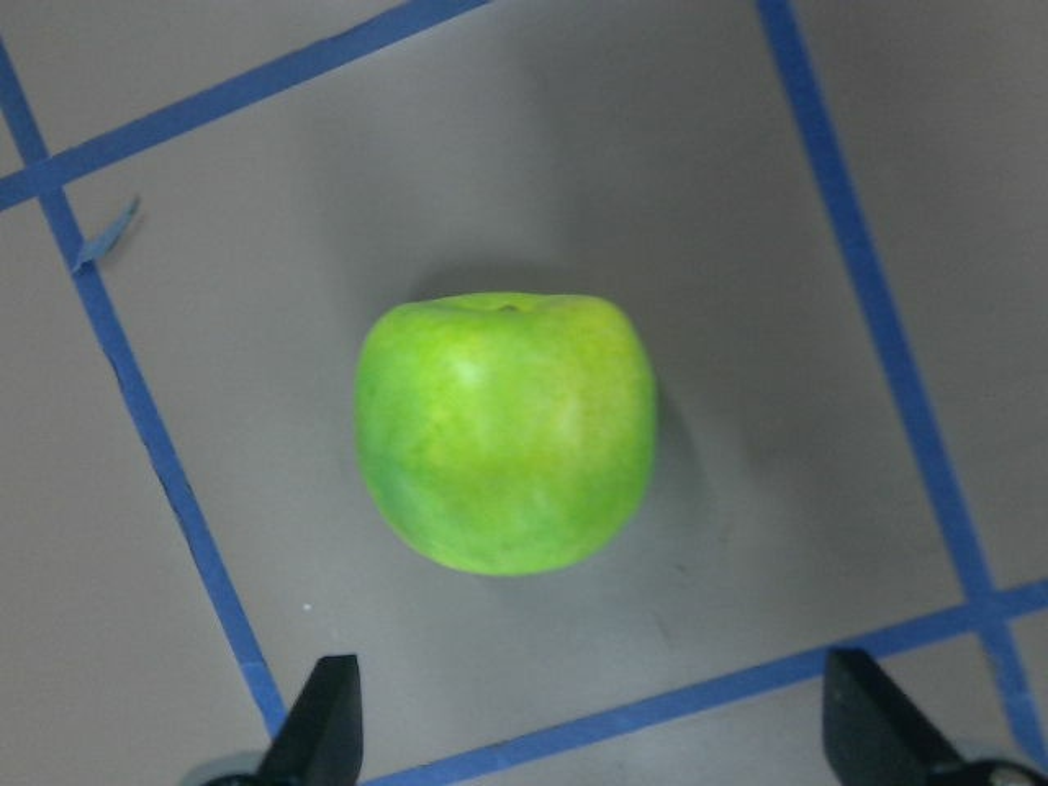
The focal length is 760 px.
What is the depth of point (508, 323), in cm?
18.2
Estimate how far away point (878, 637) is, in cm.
24.7
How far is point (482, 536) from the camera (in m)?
0.181
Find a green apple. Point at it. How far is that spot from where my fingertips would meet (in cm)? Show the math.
Where the fingertips would meet: at (587, 668), depth ≈ 16.0 cm
Green apple: at (503, 405), depth ≈ 17.4 cm
Ahead = object depth - fingertip depth = 17.4 - 16.0 = 1.4 cm
Right of the fingertips ≈ -1.8 cm
Down from the fingertips ≈ -5.5 cm
Distance = √(ahead² + right² + down²) = √(1.4² + (-1.8)² + (-5.5)²) = 6.0 cm
